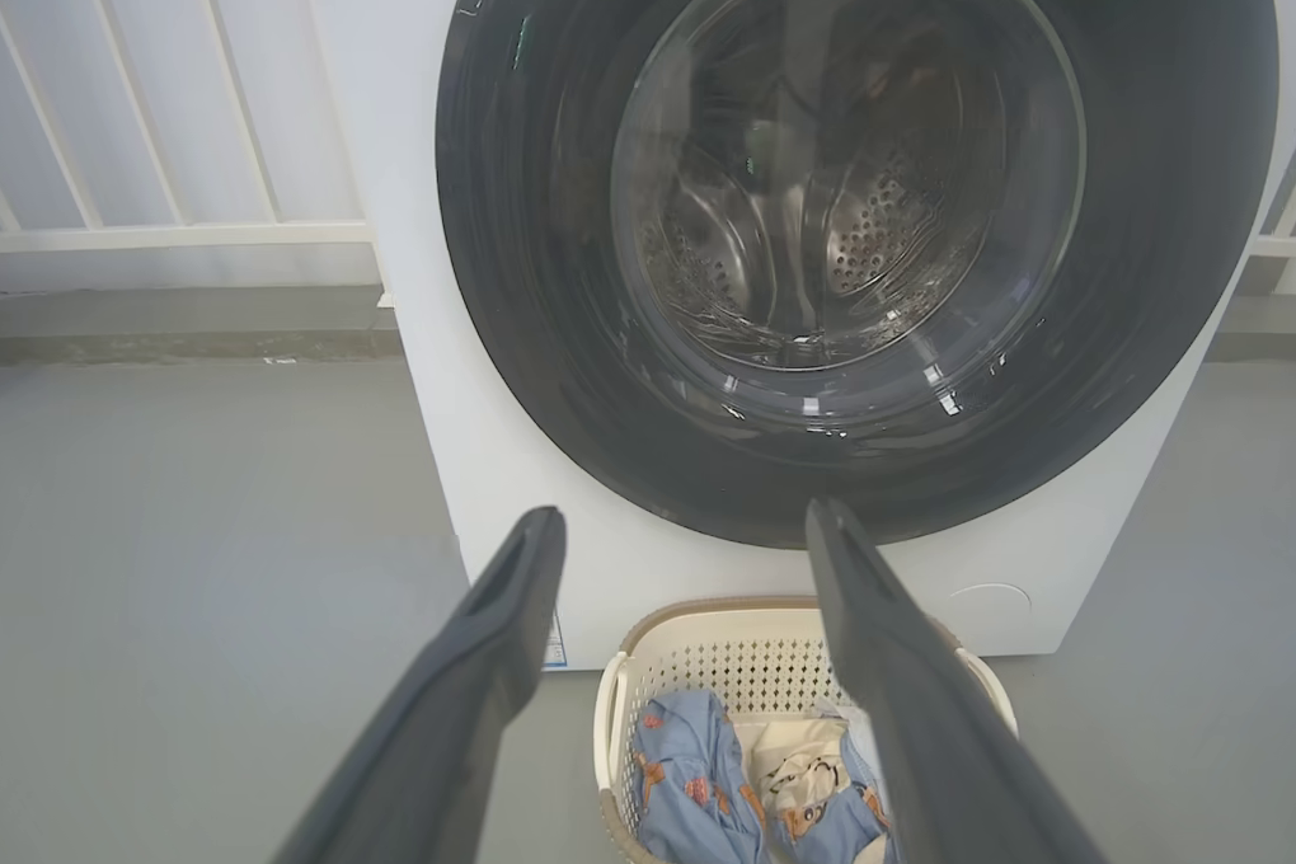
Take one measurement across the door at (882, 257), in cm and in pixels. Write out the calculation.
True size ≈ 46.2 cm
Edges: (451, 257), (1239, 257)
Size in the image = 1239 - 451 = 788 px
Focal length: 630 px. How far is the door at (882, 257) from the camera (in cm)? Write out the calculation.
Depth = focal length · true size / size in the image = 630 · 46.2 / 788 = 36.9 cm
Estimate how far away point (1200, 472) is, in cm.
93.9
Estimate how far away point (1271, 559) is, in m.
0.772
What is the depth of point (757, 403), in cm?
47.2
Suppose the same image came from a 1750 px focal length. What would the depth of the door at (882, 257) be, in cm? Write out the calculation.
Depth = focal length · true size / size in the image = 1750 · 46.2 / 788 = 102.6 cm
